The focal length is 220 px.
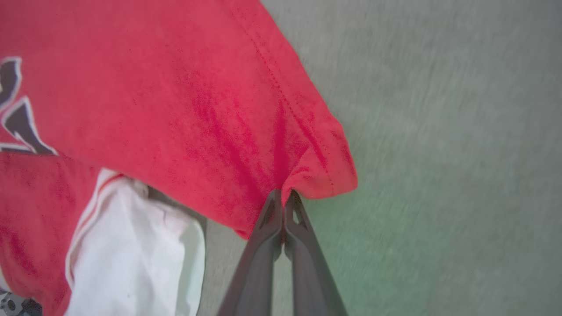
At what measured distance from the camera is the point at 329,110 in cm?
12.6

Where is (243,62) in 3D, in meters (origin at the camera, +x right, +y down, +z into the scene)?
(-0.022, -0.057, 0.129)

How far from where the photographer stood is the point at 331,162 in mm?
125

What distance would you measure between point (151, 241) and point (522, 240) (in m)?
0.238

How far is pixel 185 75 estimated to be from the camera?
133 mm

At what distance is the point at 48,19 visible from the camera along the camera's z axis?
0.139m

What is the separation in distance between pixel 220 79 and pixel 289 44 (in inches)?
1.81

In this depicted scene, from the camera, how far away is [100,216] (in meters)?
0.142

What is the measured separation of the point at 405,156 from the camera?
12.9 centimetres

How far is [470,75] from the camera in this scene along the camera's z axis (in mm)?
127

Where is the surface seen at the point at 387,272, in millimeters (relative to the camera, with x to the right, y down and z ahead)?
(66, 71, 133)

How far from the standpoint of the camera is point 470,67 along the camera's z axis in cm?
12.7

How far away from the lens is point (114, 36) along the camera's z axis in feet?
0.441

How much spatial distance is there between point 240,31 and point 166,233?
0.133 meters

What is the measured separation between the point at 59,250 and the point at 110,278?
0.049 m

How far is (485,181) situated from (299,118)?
12.0cm

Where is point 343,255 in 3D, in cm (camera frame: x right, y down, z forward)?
(3.9, 6.0, 13.4)

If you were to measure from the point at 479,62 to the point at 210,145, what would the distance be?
6.74 inches
